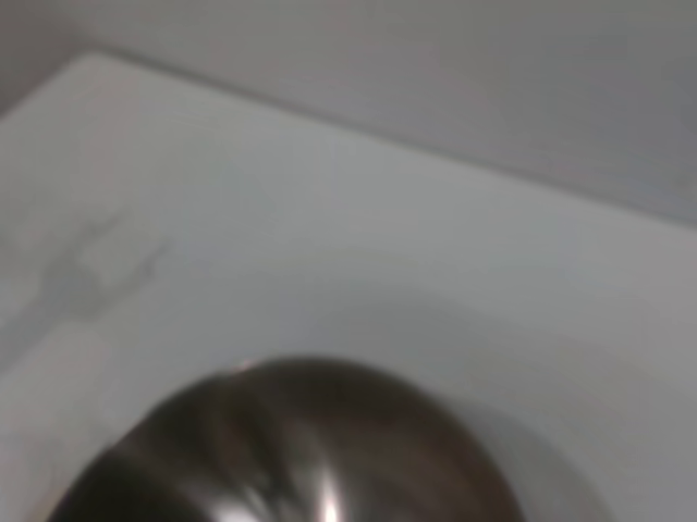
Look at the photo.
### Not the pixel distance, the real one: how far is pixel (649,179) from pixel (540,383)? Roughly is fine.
Around 15 cm.

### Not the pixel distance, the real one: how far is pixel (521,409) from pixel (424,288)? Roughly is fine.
Around 11 cm.

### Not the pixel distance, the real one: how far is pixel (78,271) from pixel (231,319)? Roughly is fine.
Around 14 cm.

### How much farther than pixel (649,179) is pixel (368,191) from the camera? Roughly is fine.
Around 9 cm.

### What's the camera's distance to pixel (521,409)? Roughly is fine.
Around 37 cm.

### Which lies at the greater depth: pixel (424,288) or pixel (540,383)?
Pixel (424,288).

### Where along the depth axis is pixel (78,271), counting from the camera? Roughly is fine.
Around 50 cm.

